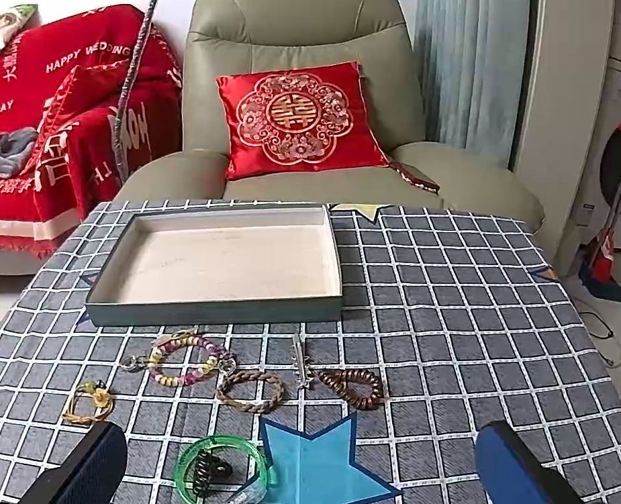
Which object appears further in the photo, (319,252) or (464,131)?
(464,131)

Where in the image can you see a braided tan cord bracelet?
(252,388)

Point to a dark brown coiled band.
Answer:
(354, 385)

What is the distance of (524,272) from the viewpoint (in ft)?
1.70

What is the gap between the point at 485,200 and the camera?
0.85 m

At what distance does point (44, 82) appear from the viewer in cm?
142.8

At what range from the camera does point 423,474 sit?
0.28m

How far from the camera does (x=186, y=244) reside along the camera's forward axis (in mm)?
558

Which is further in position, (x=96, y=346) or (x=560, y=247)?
(x=560, y=247)

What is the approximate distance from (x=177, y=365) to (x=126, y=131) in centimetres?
114.6

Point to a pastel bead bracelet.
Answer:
(184, 360)

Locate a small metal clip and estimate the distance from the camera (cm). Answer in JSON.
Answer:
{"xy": [302, 364], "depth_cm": 38.4}

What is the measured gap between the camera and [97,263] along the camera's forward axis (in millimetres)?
530

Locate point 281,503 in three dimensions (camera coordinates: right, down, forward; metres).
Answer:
(-0.021, 0.185, 0.266)

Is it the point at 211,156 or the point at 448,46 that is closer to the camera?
the point at 211,156

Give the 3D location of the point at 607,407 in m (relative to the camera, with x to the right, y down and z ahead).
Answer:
(0.311, 0.147, 0.324)

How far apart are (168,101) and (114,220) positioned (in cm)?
109.2

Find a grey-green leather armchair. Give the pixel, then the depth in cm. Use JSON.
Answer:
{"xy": [304, 119], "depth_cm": 111.6}

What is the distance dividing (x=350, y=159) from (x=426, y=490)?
0.96m

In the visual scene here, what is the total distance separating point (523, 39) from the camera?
3.367 feet

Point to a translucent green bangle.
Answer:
[221, 478]

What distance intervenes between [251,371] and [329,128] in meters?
0.89

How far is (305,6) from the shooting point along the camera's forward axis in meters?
1.24
